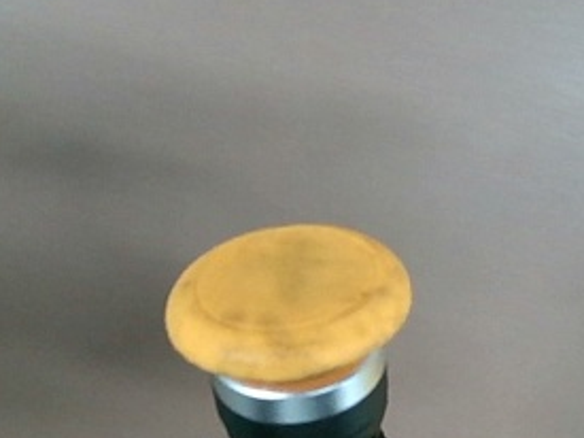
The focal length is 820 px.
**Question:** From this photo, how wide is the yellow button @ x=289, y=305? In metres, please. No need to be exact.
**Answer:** 0.04 m

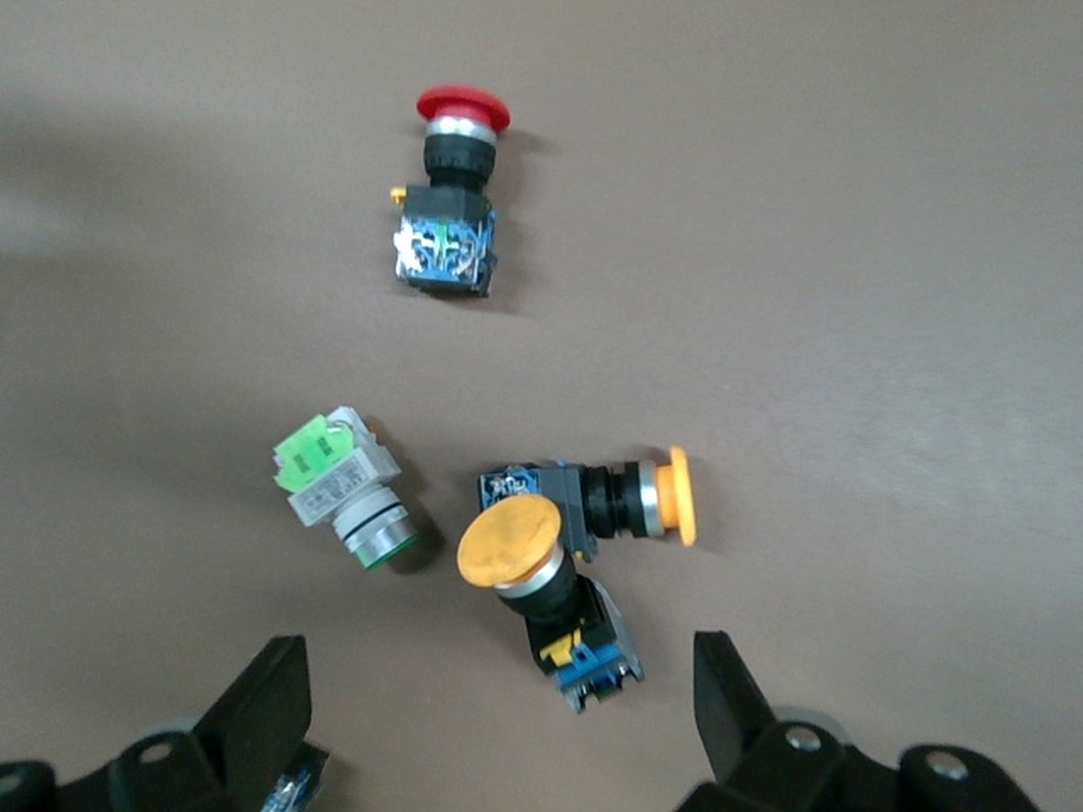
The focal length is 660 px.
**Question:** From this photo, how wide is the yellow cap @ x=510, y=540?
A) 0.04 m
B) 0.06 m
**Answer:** A

